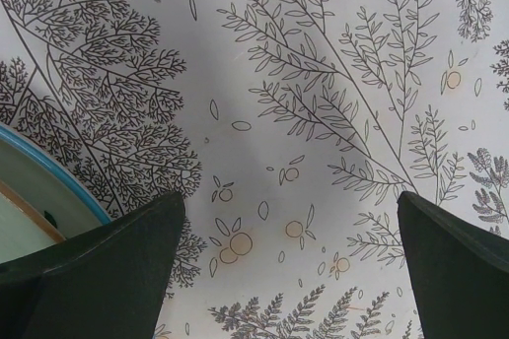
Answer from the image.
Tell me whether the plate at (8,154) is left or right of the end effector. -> Left.
